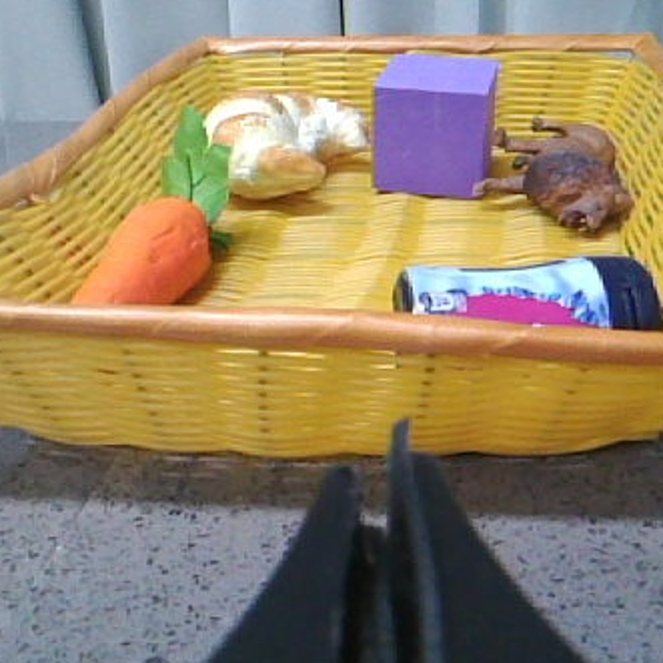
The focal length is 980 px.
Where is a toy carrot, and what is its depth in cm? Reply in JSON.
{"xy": [155, 259], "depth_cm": 39.0}
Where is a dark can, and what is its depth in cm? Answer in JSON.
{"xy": [595, 291], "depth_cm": 30.1}
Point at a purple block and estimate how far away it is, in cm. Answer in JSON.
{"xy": [435, 101], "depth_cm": 50.0}
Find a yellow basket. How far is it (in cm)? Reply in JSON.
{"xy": [287, 359], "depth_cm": 26.1}
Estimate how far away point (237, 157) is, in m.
0.503
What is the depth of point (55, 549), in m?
0.277
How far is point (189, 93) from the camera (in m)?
0.571
